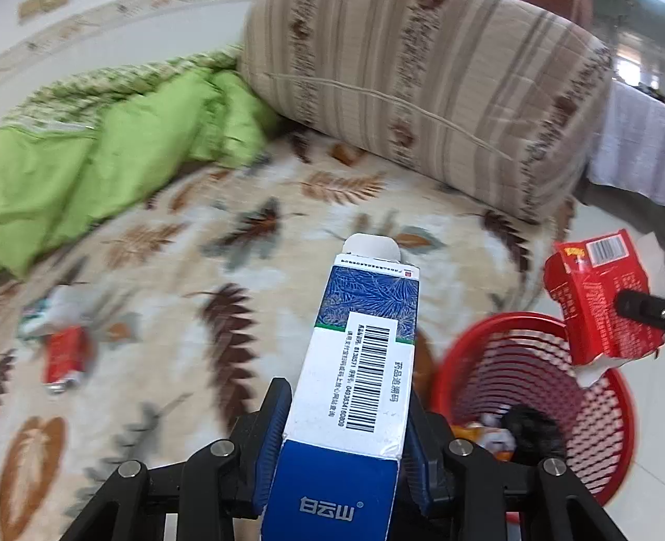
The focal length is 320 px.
**Where in the image do you see the blue-and-white carton, and how far from the camera (in millimeters)?**
<359, 373>, 93 millimetres

**I want to know how far the point at <182, 349> is from the camera. (in millimeters)**
285 millimetres.

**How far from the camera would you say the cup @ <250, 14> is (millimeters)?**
Not in frame.

**Is there a leaf-patterned blanket in this image? (yes/no)**
Yes.

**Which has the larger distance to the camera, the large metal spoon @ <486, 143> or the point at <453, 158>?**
No large metal spoon visible.

**checking depth order, the point at <149, 304> or the striped cushion @ <421, 82> nearer the camera?**
The point at <149, 304>.

**Quick one: the red box @ <598, 300> or the point at <425, 253>, which is farther out from the camera?**
The point at <425, 253>.

